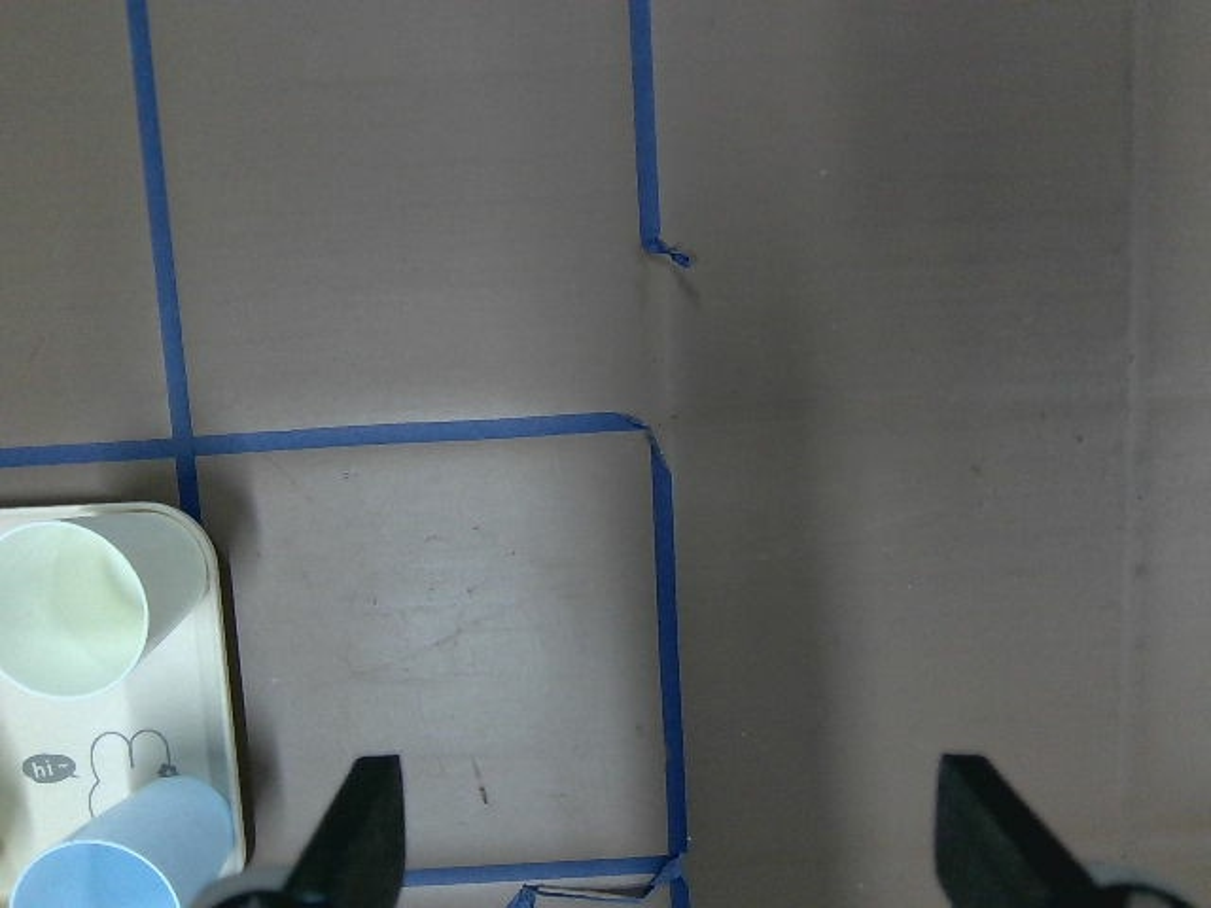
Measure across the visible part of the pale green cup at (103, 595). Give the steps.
True size ≈ 7.8 cm
Edges: (103, 515), (103, 691)
Size in the image = 691 − 515 = 176 px
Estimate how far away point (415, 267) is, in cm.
43.6
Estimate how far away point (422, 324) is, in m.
0.439
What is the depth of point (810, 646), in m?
0.458
